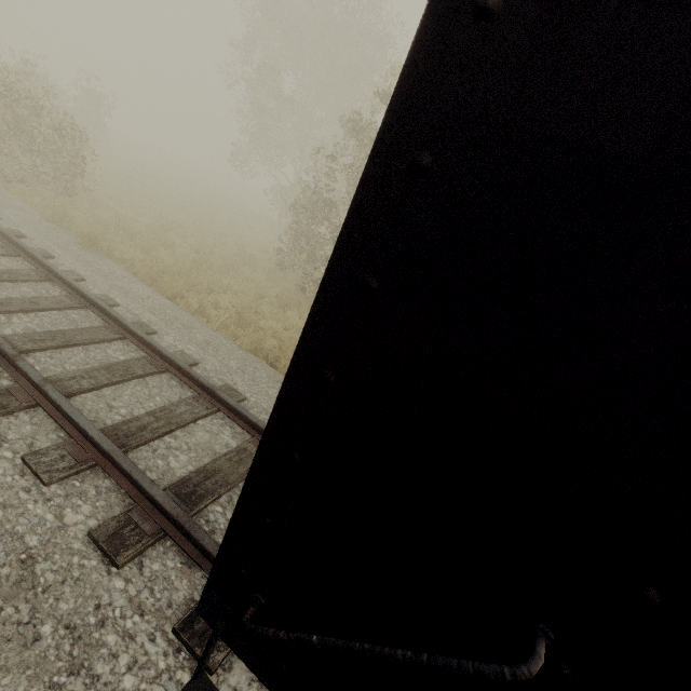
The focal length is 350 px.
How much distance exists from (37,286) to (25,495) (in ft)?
14.3

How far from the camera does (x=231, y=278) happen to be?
1075 centimetres

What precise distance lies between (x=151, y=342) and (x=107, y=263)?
4.33m

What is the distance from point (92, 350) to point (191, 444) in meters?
2.21

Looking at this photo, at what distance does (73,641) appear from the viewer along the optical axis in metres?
2.28

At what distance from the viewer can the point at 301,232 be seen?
13.6 meters

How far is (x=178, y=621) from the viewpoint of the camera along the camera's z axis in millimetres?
2486

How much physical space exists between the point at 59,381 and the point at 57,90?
27621 millimetres

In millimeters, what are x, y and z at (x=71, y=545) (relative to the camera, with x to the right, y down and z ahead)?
(-2129, 1558, 2688)

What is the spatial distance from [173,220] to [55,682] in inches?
586

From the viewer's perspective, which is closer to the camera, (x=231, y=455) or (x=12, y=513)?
(x=12, y=513)

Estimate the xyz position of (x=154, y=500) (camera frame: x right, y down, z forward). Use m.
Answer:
(-1.68, 1.36, 3.04)

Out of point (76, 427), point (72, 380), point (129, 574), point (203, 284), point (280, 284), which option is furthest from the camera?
point (280, 284)

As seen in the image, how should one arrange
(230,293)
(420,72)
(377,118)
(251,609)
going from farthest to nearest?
(377,118), (230,293), (251,609), (420,72)

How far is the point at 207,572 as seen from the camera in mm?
2824

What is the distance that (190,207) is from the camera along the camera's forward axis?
1986cm

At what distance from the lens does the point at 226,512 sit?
3443 millimetres

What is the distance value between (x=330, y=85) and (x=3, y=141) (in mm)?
17419

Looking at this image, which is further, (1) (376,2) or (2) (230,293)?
(1) (376,2)

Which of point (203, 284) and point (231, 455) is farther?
point (203, 284)

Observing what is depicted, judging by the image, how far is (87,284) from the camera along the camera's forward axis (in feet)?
21.2

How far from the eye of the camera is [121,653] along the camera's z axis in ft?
7.50

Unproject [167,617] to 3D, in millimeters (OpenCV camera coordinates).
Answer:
(-1299, 1986, 2527)
